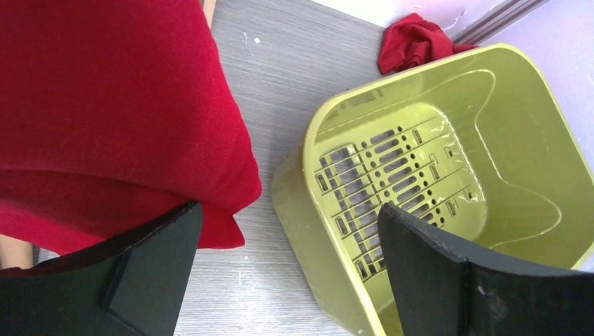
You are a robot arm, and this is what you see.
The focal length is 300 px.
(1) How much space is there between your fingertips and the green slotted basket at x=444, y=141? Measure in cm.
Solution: approx. 45 cm
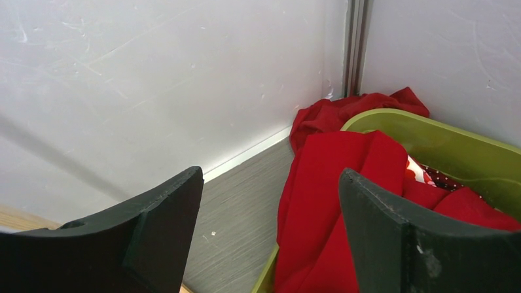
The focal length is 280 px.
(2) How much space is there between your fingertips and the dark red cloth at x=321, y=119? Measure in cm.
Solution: approx. 43 cm
